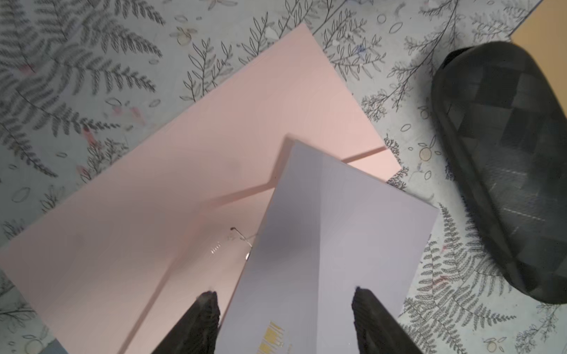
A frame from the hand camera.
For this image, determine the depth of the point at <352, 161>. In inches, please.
6.1 in
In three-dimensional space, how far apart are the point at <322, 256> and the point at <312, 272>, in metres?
0.011 m
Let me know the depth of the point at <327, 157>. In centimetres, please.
14.6 cm
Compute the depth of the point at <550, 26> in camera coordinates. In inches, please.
6.8 in
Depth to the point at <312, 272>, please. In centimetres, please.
14.8 cm
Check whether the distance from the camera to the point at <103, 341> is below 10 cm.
No
